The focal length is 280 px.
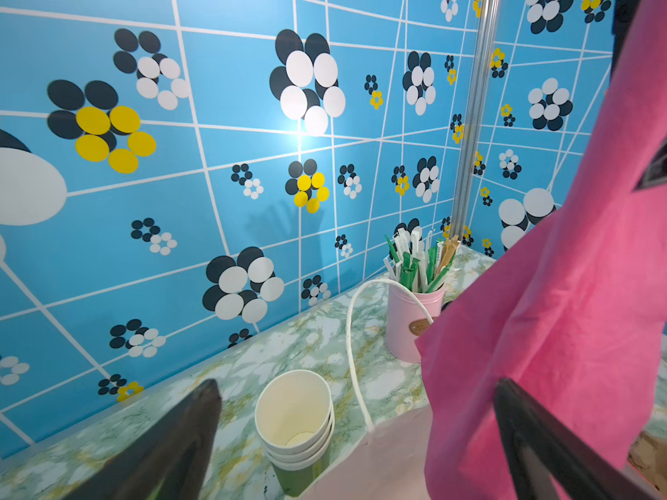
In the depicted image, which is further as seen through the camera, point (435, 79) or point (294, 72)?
point (435, 79)

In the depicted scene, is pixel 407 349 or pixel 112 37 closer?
pixel 112 37

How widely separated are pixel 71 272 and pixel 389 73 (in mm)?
688

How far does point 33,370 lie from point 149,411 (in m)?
0.176

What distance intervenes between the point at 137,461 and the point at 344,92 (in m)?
0.625

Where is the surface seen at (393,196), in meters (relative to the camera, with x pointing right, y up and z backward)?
(0.175, 0.146, -0.790)

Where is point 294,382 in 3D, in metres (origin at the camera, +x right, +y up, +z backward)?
(-0.048, -0.159, -0.374)

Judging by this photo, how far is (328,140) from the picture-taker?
603 millimetres

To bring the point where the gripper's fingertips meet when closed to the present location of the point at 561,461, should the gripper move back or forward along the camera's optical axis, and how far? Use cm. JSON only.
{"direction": "back", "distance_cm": 3.3}

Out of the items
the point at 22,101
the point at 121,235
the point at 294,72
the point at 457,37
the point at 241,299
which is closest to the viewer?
the point at 22,101

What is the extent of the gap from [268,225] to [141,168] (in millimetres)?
235

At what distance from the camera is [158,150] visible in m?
0.445

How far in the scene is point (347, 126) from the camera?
2.017ft

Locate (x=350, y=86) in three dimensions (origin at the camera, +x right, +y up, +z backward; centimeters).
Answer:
(3.8, 32.7, -57.9)

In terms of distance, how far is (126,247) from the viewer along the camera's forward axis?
0.477m

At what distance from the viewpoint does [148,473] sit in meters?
0.070

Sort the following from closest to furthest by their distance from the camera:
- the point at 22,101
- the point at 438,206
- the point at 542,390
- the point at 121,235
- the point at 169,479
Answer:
the point at 169,479 → the point at 542,390 → the point at 22,101 → the point at 121,235 → the point at 438,206

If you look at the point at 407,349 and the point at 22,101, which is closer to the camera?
the point at 22,101

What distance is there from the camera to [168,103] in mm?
426

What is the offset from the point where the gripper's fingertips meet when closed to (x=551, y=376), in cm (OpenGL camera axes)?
(8.0, -0.1, -1.0)

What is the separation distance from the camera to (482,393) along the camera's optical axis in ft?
0.351

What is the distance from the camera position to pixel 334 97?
570 mm

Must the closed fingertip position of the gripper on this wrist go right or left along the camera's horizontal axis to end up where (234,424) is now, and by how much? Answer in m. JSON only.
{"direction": "left", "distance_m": 0.164}

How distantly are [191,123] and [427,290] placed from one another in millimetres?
473

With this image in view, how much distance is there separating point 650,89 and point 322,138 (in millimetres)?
575

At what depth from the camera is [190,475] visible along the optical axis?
88mm

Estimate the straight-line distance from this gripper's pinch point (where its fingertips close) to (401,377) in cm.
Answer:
48.3
